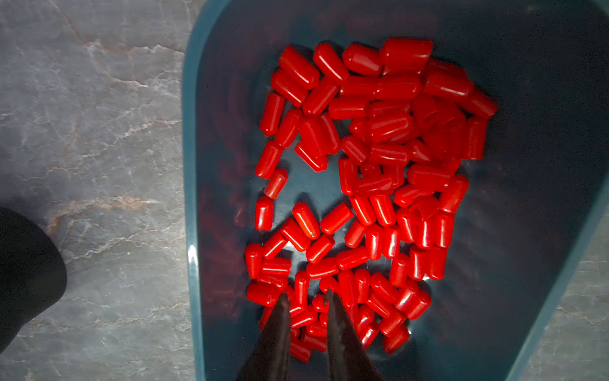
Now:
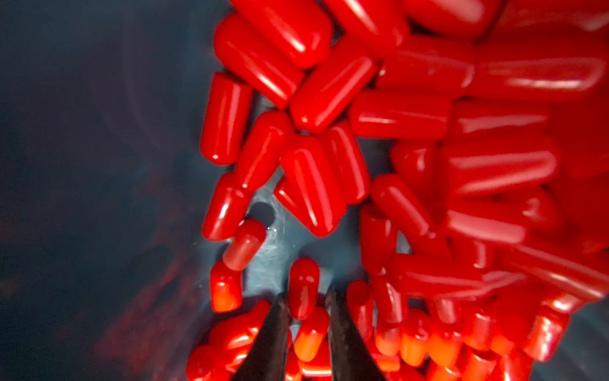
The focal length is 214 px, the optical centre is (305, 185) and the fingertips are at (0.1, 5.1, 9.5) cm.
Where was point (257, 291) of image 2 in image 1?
[280, 222]
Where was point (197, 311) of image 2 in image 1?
[248, 227]
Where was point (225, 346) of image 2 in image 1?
[264, 244]
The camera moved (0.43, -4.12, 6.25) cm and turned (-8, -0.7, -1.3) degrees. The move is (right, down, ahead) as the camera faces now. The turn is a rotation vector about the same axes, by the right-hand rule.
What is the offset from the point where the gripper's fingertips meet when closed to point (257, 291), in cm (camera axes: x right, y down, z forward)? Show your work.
In image 1: (280, 222)
Lens distortion: small
Without the rotation = (280, 222) rotated by (8, 0.7, 1.3) degrees = (282, 191)
Disparity in y = 191 - 291 = -100 px
Pixels from centre = 191 - 185 = 6 px
Depth = (focal length * move down - pixels from centre * move ahead) / disparity = (214 * (-4.12) - 6 * 6.25) / (-100) = (-881.68 - 37.5) / (-100) = -919.18 / (-100) = 9.2 cm
Right of the camera ≈ -2.1 cm
Down from the camera ≈ 4.3 cm
Offset = (right, down, depth) - fingertips = (-2.1, 4.3, 9.2) - (0.1, 5.1, 9.5) = (-2.2, -0.8, -0.3) cm
If I closed now, would that point be between the fingertips? maybe
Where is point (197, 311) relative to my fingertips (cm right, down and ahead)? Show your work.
In image 1: (248, 227)
Lens distortion: small
Without the rotation = (248, 227) rotated by (8, 0.7, 1.3) degrees = (251, 195)
Disparity in y = 195 - 311 = -116 px
Pixels from centre = 195 - 185 = 10 px
Depth = (focal length * move down - pixels from centre * move ahead) / disparity = (214 * (-4.12) - 10 * 6.25) / (-116) = (-881.68 - 62.5) / (-116) = -944.18 / (-116) = 8.1 cm
Right of the camera ≈ -4.1 cm
Down from the camera ≈ 4.5 cm
Offset = (right, down, depth) - fingertips = (-4.1, 4.5, 8.1) - (0.1, 5.1, 9.5) = (-4.2, -0.6, -1.4) cm
If I closed now, would that point be between the fingertips? maybe
